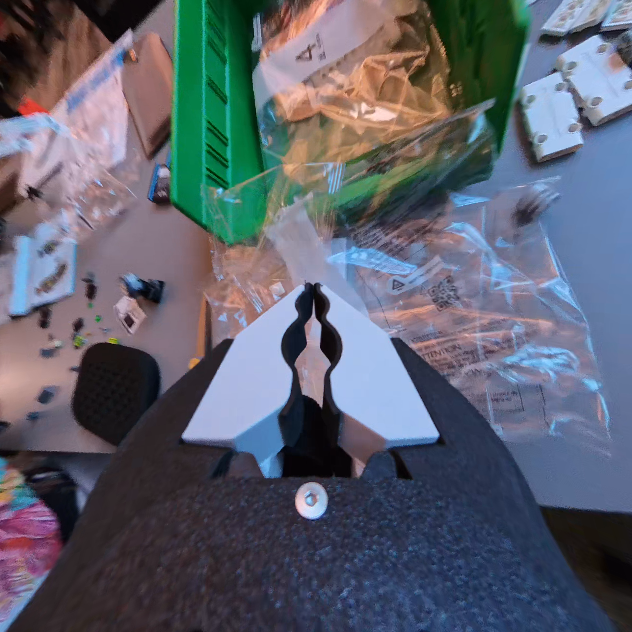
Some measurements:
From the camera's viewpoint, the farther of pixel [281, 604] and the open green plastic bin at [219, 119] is the open green plastic bin at [219, 119].
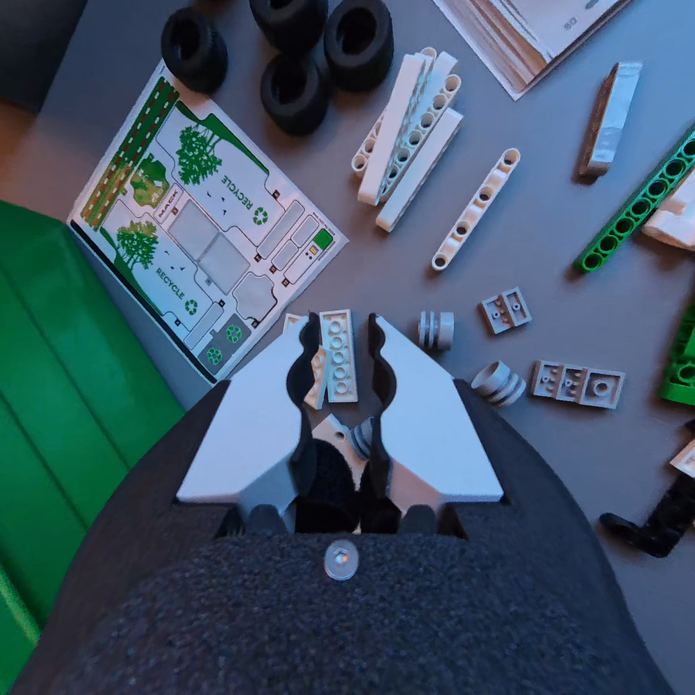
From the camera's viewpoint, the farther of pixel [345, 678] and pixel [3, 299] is pixel [3, 299].
